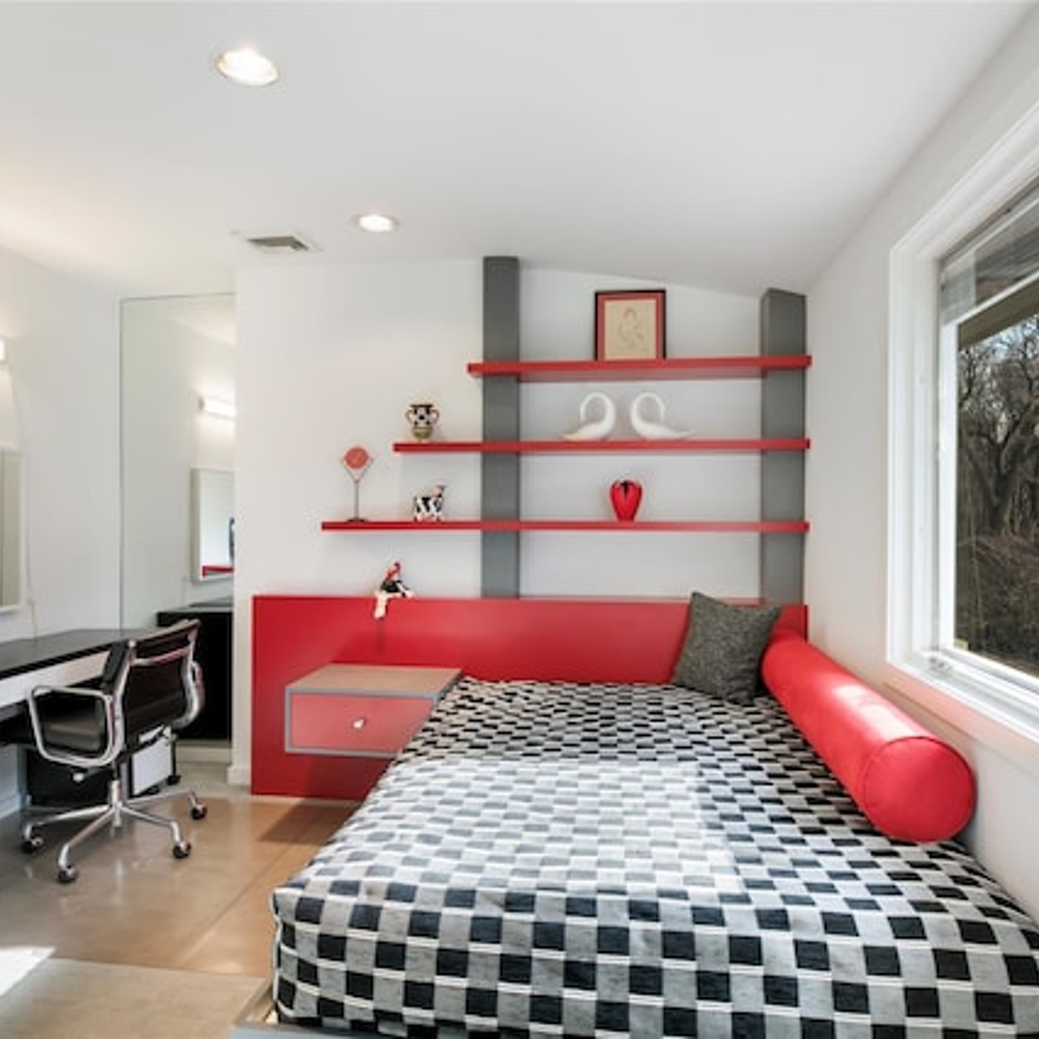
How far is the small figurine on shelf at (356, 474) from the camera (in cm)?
353.9
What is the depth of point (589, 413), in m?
3.306
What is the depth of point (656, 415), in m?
3.318
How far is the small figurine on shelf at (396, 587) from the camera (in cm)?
345.7
